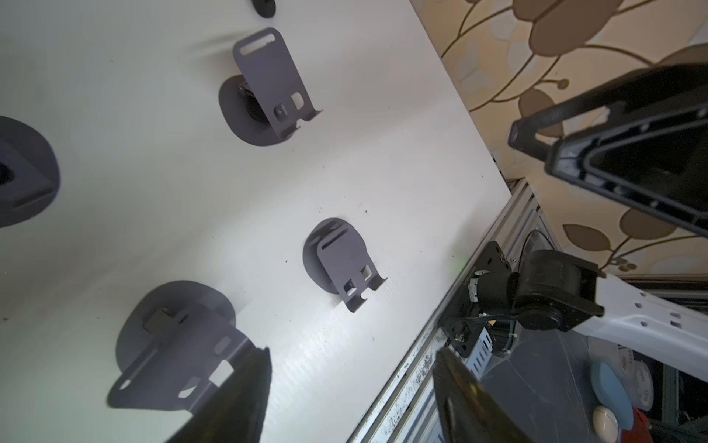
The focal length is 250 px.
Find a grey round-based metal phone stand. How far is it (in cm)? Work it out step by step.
Location: (337, 263)
Endpoints: (311, 232), (367, 287)
Size in pixels = sqrt((367 - 311)**2 + (287 - 232)**2) = 78 px
Real size ~ 9.1 cm
Distance from the camera = focal length * real size / size in pixels = 250 * 9.1 / 78 = 29.2 cm
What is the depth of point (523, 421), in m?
0.412
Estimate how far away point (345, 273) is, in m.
0.288
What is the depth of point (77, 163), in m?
0.206
